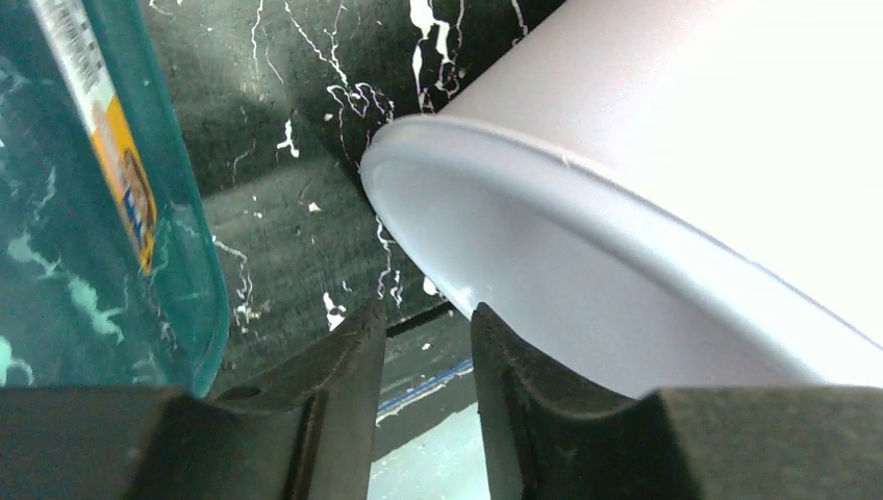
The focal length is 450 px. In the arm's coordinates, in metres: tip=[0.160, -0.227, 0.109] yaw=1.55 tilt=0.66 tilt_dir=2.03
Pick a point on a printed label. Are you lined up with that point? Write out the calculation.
Printed label: pixel (66, 25)
Going straight down, the gripper lands at: (316, 201)
Offset right in the image ≈ -0.068 m
Offset up in the image ≈ 0.084 m
Image right, in the arm's axes = (cos(yaw), sin(yaw)) = (cos(1.55), sin(1.55)) = (0.021, 1.000)
Image up, in the arm's axes = (-sin(yaw), cos(yaw)) = (-1.000, 0.021)
Move = offset right × image right + offset up × image up = -0.068 × (0.021, 1.000) + 0.084 × (-1.000, 0.021) = (-0.085, -0.066) m
New position = tip + move = (0.160, -0.227) + (-0.085, -0.066) = (0.075, -0.293) m
Length of the move = √((-0.085)² + (-0.066)²) = 0.108 m
Lined up (within 0.02 m)? 0.108 ≥ 0.02, so no
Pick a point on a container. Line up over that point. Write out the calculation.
Container: pixel (115, 318)
Going straight down, the gripper lands at: (316, 201)
Offset right in the image ≈ -0.093 m
Offset up in the image ≈ -0.028 m
Image right, in the arm's axes = (cos(yaw), sin(yaw)) = (cos(1.55), sin(1.55)) = (0.021, 1.000)
Image up, in the arm's axes = (-sin(yaw), cos(yaw)) = (-1.000, 0.021)
Move = offset right × image right + offset up × image up = -0.093 × (0.021, 1.000) + (-0.028) × (-1.000, 0.021) = (0.026, -0.094) m
New position = tip + move = (0.160, -0.227) + (0.026, -0.094) = (0.186, -0.321) m
Length of the move = √(0.026² + (-0.094)²) = 0.098 m
Lined up to begin with (within 0.02 m)? 0.098 ≥ 0.02, so no
